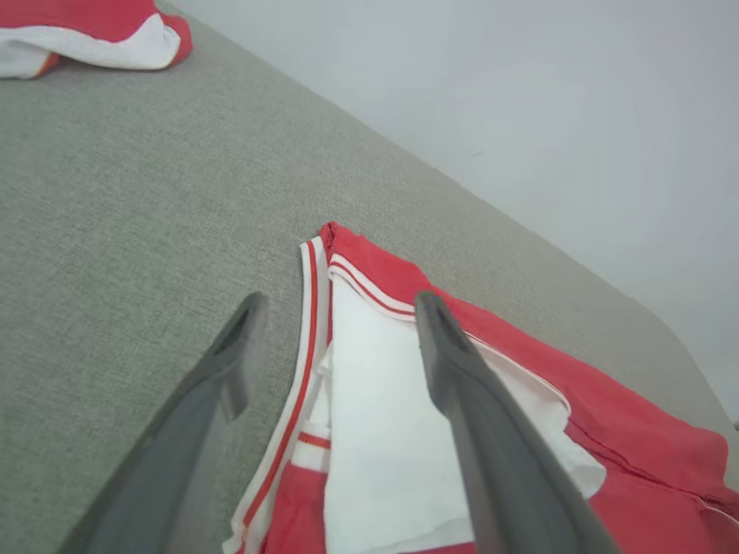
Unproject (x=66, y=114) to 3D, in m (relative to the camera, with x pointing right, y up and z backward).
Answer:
(-0.164, 0.089, -0.187)

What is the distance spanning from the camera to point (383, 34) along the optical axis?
512 millimetres

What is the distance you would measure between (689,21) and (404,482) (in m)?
0.67

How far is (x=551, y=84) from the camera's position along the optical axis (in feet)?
1.81

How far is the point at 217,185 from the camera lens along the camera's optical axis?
21.6 cm

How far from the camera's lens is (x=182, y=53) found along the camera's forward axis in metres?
0.28

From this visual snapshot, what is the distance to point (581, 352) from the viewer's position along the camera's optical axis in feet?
1.14

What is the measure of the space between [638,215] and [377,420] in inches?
28.35

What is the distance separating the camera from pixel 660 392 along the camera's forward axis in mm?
401

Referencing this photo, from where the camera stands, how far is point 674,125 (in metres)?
0.59

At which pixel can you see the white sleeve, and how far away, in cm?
(382, 416), 17.9 cm

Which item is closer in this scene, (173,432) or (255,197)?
(173,432)

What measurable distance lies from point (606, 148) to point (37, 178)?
71.0cm

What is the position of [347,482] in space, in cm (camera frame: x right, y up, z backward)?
(-0.9, -8.7, -15.3)

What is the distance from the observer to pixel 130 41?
238 mm

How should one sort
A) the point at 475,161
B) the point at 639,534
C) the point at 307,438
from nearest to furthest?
the point at 307,438, the point at 639,534, the point at 475,161

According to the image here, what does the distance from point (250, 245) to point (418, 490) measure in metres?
0.15

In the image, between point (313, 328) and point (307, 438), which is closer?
point (307, 438)
